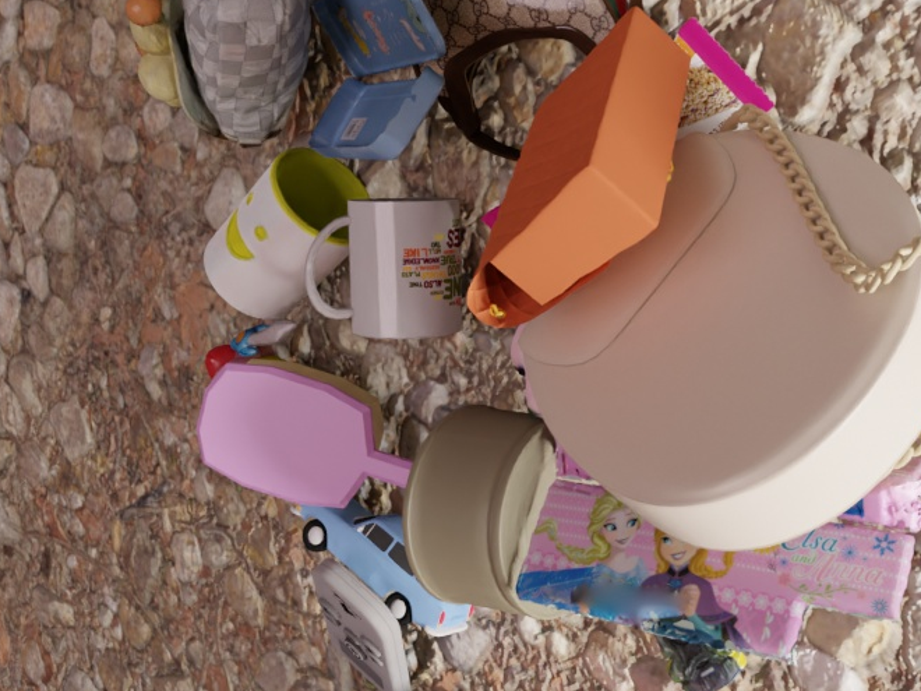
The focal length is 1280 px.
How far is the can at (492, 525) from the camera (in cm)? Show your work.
Opposite edges: (483, 405), (483, 607)
Physical span: about 12.6 cm
Span in the image = 607 - 405 = 202 px
Depth = focal length * physical span / span in the image = 1280 * 12.6 / 202 = 79.8 cm
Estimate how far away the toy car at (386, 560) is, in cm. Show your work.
Opposite edges: (302, 507), (468, 623)
Physical span: about 14.6 cm
Span in the image = sqrt((468 - 302)^2 + (623 - 507)^2) = 203 px
Depth = focal length * physical span / span in the image = 1280 * 14.6 / 203 = 92.1 cm
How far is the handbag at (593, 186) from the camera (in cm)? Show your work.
Opposite edges: (635, 7), (510, 328)
Physical span: about 18.2 cm
Span in the image = sqrt((635 - 510)^2 + (328 - 7)^2) = 344 px
Depth = focal length * physical span / span in the image = 1280 * 18.2 / 344 = 67.7 cm
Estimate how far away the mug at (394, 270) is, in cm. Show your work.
Opposite edges: (305, 270), (463, 270)
Physical span: about 10.7 cm
Span in the image = 463 - 305 = 158 px
Depth = focal length * physical span / span in the image = 1280 * 10.7 / 158 = 86.7 cm
